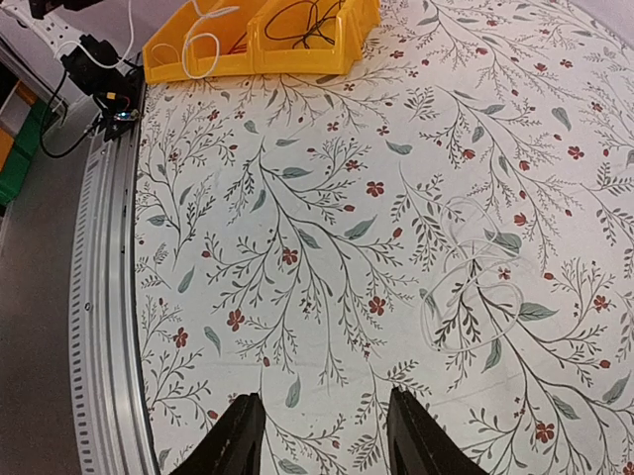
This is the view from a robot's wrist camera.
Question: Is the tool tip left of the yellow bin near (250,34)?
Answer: no

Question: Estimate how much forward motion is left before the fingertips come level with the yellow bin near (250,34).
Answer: 14.5 inches

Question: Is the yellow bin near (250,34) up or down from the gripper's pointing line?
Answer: up

